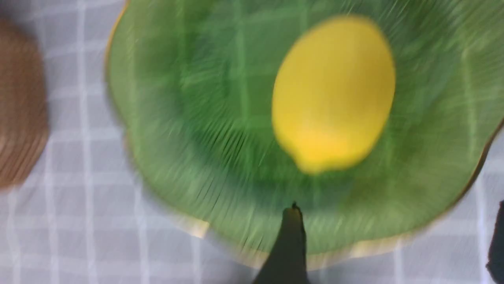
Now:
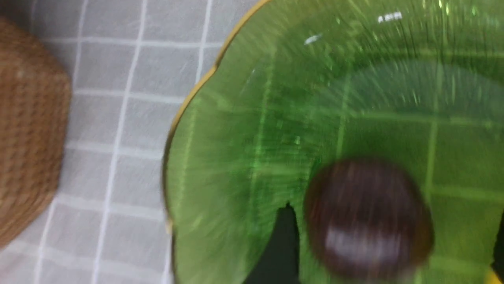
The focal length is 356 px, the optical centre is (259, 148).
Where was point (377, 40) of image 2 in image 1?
out of view
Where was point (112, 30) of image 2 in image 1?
[59, 1]
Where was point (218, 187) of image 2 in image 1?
[157, 100]
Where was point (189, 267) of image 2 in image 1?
[143, 156]
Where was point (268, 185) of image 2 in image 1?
[194, 92]
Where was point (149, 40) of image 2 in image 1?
[87, 3]
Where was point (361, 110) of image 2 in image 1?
[248, 18]
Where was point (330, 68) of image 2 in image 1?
out of view
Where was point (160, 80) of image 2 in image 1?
[102, 31]
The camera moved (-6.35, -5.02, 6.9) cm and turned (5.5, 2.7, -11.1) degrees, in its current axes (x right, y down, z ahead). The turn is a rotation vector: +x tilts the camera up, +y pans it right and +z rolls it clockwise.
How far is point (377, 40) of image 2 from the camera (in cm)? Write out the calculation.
In image 1: out of view, so can't triangulate
Depth by eye ≈ 19.7 cm
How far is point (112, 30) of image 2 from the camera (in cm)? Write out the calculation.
In image 1: (59, 1)
Lens distortion: small
Corrected for the turn = (59, 1) rotated by (-5.5, -2.7, 11.1) degrees = (74, 0)
Shift in x = 74 - 112 = -38 px
Pixels from centre = 74 - 259 = -185 px
Depth = (focal length · move right - pixels from centre · move ahead) / shift = (356 · (-6.35) - (-185) · 6.9) / (-38) = (-2260.6 - (-1276.5)) / (-38) = -984.1 / (-38) = 25.9 cm
